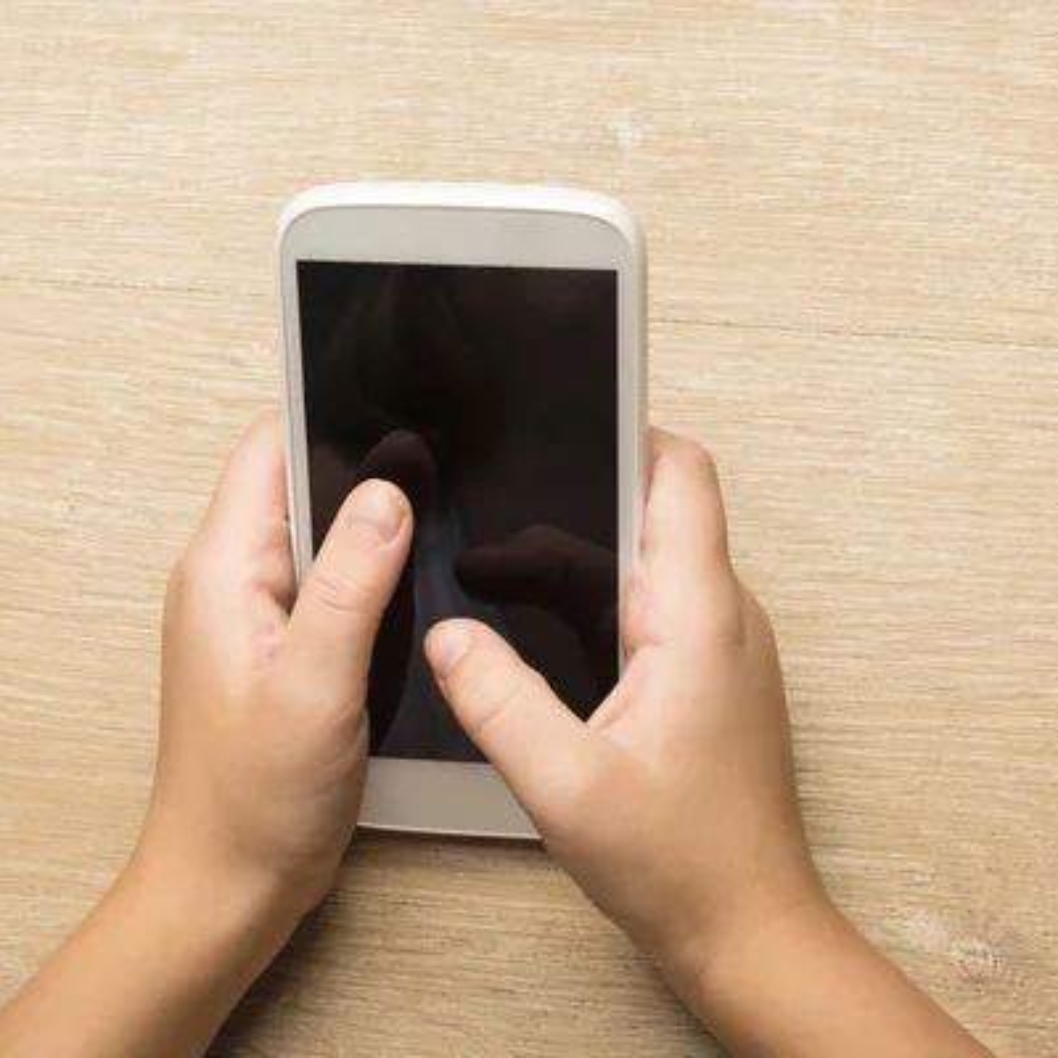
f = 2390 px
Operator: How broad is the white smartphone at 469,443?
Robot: 7.3 centimeters
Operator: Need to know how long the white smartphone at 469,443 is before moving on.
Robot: 13.3 centimeters
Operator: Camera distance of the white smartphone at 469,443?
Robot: 49.4 centimeters
